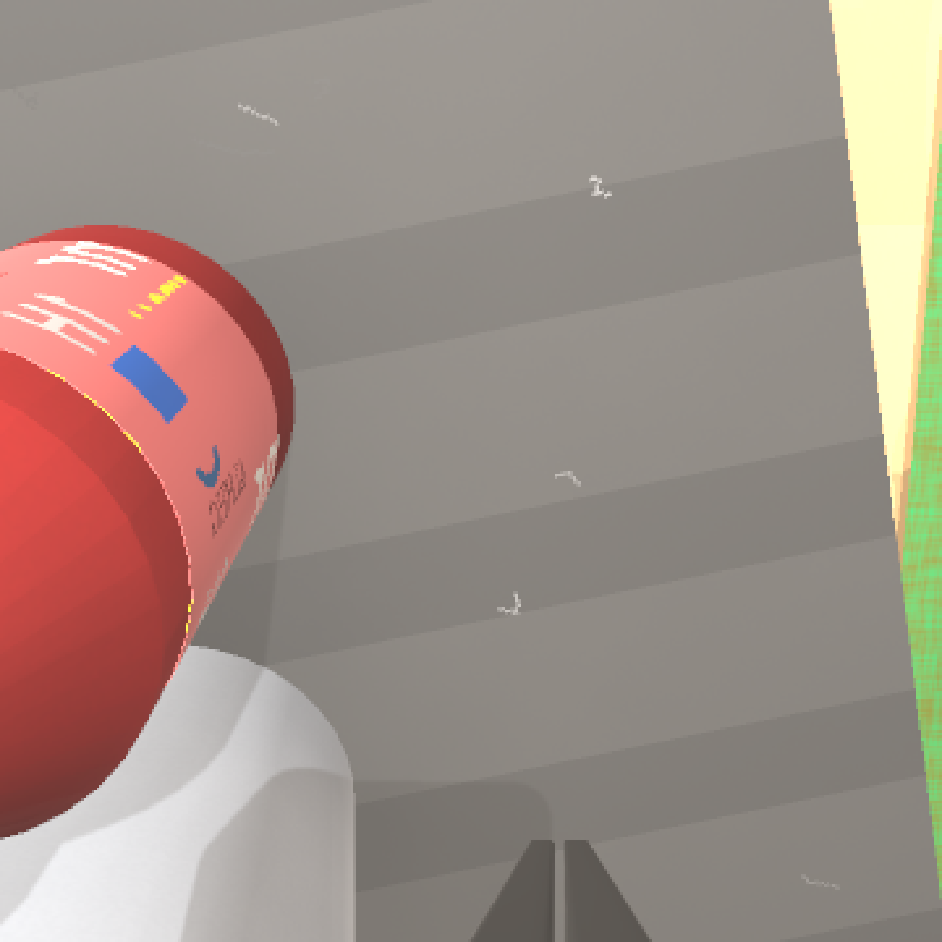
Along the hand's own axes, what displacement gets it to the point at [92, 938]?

49 mm left, 15 mm down, 17 mm forward

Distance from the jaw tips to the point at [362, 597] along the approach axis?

98 mm

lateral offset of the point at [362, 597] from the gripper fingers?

33 mm left

